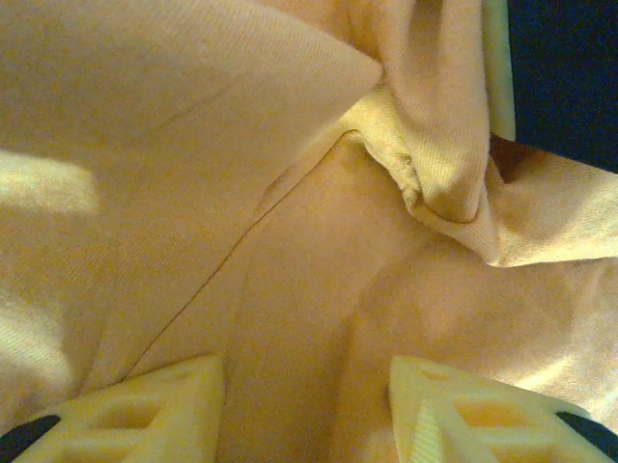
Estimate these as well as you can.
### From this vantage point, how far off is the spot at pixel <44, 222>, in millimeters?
70 millimeters.

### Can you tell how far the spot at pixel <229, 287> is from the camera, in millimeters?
83 millimeters.

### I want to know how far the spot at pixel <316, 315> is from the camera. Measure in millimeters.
89 millimeters.

